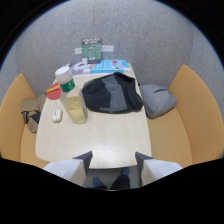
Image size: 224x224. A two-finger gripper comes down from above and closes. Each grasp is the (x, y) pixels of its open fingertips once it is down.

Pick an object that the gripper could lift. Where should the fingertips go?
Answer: [[50, 117], [66, 114]]

